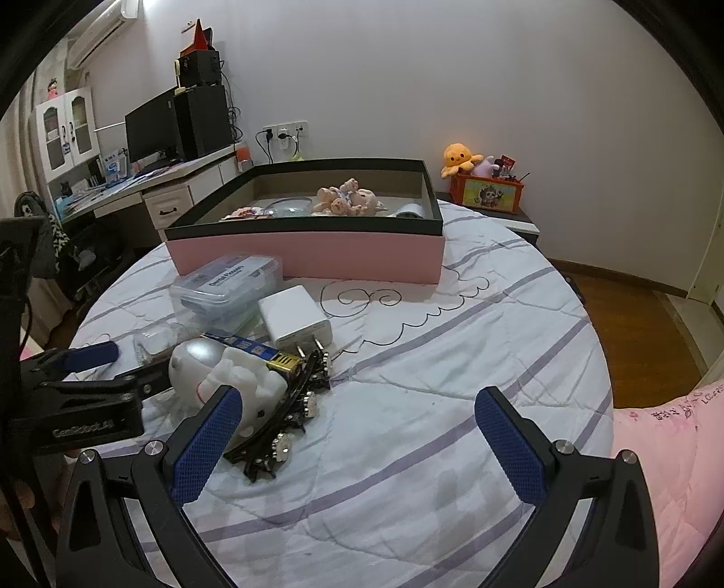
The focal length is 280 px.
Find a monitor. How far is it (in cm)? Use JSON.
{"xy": [152, 131], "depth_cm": 103.1}
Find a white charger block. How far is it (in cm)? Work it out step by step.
Location: (294, 315)
Endpoints: (268, 334), (321, 312)
Span in the image = sqrt((321 - 268)^2 + (334 - 312)^2) = 57 px
Actual span ≈ 3.8 cm
Distance = focal length * actual span / span in the image = 280 * 3.8 / 57 = 18.7 cm
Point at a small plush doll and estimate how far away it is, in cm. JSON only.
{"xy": [346, 199], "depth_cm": 28.4}
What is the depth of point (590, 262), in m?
1.344
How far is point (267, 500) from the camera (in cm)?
11.0
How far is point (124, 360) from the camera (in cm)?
17.6
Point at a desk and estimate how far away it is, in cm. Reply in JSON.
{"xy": [172, 190], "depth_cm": 90.6}
